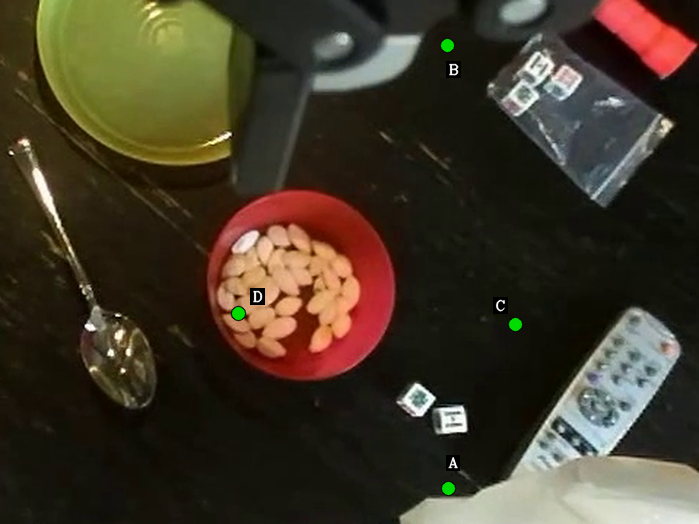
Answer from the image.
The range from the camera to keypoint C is 76.7cm.
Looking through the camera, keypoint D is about 70.7cm away.
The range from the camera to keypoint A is 73.7cm.
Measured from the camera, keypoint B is 78.9cm away.
